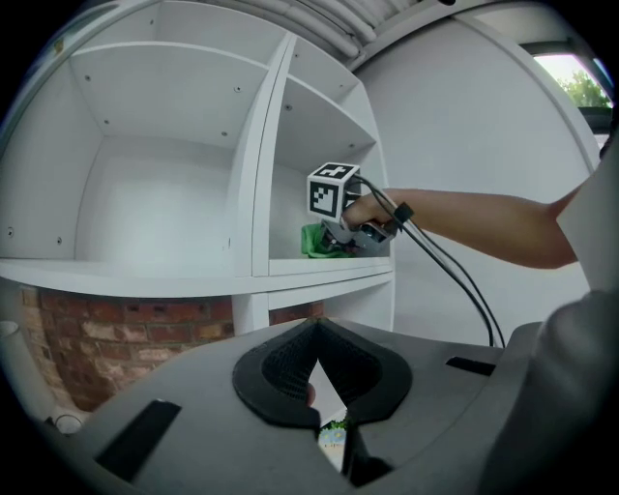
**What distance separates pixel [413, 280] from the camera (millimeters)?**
Approximately 543 mm.

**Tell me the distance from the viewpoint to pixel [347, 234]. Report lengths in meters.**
Approximately 0.241 m.

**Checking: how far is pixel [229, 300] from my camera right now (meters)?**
Approximately 0.369 m.

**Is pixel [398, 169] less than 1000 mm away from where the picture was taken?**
Yes.

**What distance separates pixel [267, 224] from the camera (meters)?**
Approximately 0.137 m.

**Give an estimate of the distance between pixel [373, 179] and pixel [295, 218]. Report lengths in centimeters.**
Approximately 25.1 cm.

